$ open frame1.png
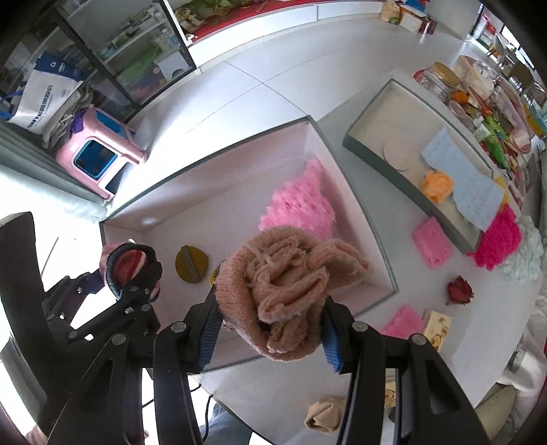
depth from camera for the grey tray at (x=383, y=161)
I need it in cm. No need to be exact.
Close to 25 cm.
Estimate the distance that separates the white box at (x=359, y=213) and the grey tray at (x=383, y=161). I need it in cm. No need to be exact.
That's roughly 12 cm.
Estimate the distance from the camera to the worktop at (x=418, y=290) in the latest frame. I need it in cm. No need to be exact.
I'd estimate 24 cm.
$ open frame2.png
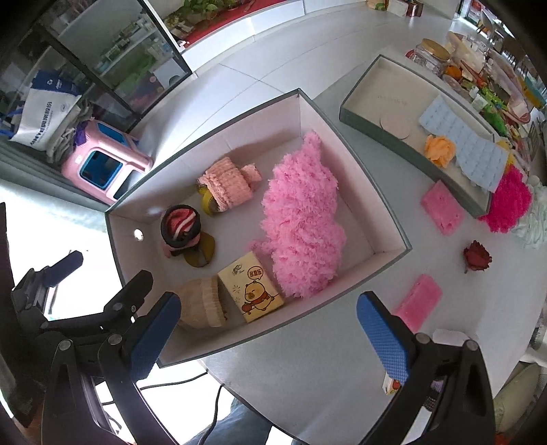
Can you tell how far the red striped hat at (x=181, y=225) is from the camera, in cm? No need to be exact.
About 24 cm from the camera.
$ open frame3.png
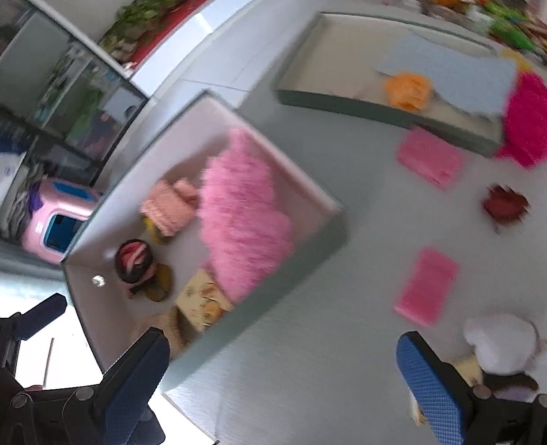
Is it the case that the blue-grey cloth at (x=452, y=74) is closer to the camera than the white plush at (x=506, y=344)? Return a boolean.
false
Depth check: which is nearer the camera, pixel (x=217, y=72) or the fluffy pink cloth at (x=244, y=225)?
That would be the fluffy pink cloth at (x=244, y=225).
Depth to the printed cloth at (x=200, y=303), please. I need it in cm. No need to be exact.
I'd say 27 cm.
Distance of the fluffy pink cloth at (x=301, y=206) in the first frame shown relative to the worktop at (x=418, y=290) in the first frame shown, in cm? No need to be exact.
Close to 22 cm.
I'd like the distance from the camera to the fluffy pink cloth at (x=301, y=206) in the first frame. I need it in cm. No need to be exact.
Looks like 21 cm.
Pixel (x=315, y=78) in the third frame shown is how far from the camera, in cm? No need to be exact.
The camera is 34 cm from pixel (x=315, y=78) in the third frame shown.
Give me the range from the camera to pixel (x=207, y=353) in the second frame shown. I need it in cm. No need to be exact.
Close to 16 cm.
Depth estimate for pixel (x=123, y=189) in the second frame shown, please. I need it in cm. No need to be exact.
The depth is 100 cm.
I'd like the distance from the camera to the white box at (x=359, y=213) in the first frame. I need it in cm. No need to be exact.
Maybe 19 cm.
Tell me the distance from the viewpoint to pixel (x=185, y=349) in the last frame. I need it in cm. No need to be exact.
About 18 cm.
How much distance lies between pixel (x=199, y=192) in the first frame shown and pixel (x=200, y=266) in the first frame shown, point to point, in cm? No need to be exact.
roughly 10 cm
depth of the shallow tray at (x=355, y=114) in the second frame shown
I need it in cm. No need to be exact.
Somewhere near 24 cm.
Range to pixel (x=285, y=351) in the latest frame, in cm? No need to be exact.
It's about 25 cm away.
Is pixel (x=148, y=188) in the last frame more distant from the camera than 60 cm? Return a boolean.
false
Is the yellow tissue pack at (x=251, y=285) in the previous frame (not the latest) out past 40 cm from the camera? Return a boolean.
false
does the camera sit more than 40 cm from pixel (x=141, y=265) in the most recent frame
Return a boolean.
false
